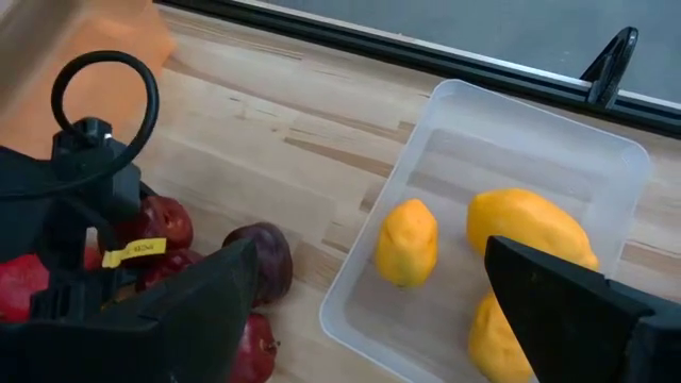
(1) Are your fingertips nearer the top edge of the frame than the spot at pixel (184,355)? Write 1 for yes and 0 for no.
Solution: 1.
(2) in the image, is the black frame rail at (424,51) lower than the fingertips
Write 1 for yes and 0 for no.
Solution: 0.
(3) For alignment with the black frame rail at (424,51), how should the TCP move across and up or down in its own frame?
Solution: Move the gripper 3.2 inches right and 2.7 inches up.
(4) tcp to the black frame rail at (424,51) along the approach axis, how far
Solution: 13.5 inches more.
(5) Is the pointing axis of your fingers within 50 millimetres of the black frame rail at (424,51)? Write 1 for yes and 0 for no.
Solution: 0
